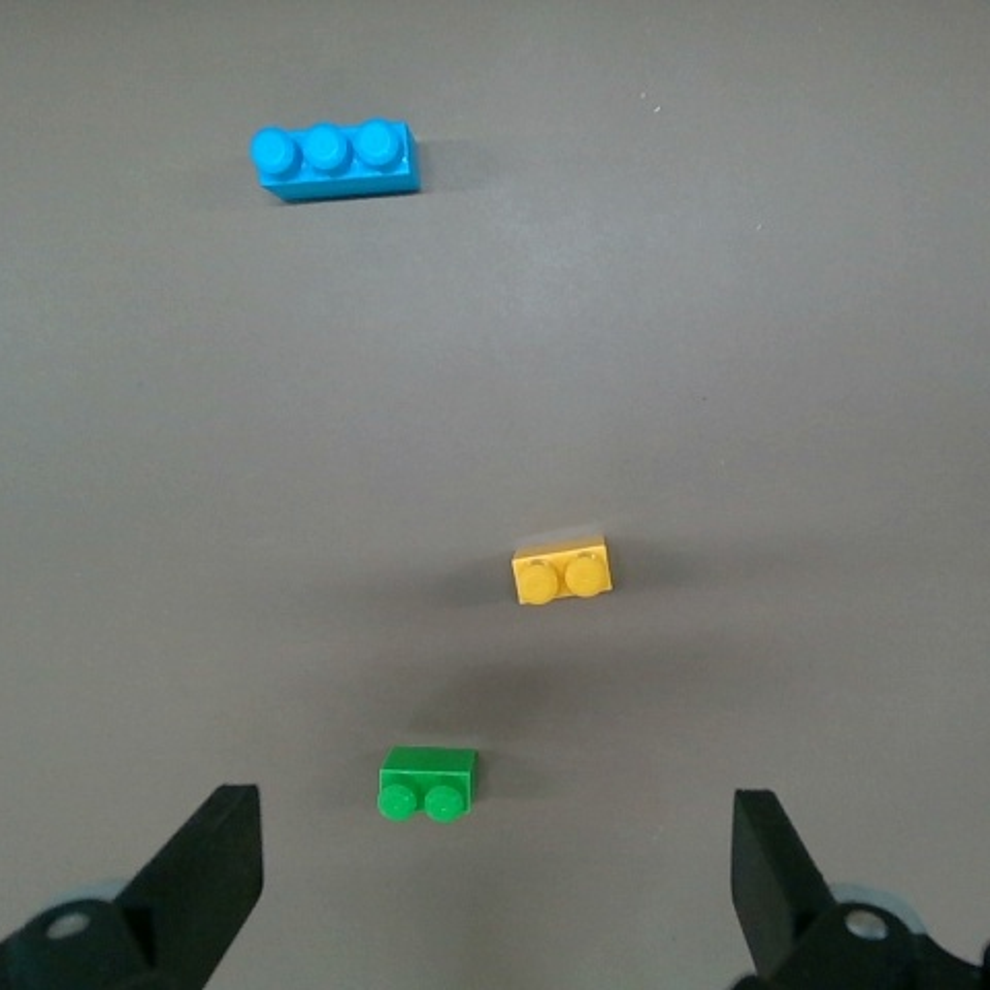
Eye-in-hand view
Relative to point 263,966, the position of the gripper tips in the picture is higher.
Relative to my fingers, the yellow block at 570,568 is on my right.
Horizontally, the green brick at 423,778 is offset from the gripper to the left.
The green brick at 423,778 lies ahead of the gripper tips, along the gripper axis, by 37.1 cm.
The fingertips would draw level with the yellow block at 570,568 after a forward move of 34.9 cm.
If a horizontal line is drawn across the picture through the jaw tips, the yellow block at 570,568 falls above it.
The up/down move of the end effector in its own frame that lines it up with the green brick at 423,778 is 16.0 cm down.
